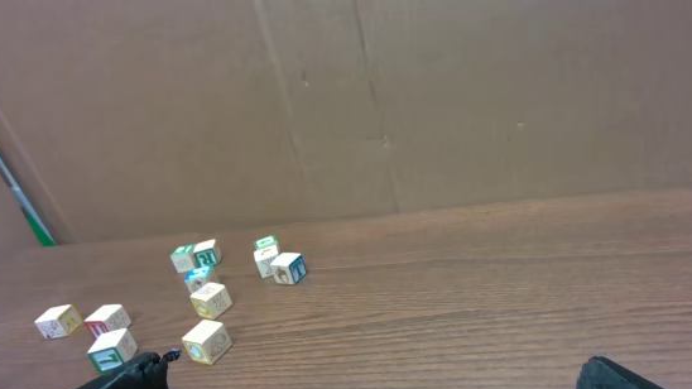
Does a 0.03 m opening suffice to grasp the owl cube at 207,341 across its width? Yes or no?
no
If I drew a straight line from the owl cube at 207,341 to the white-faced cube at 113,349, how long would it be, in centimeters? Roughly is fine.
That's roughly 11 cm.
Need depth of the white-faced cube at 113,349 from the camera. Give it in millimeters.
About 421 mm.
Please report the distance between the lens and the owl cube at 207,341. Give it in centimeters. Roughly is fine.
40 cm from the camera.
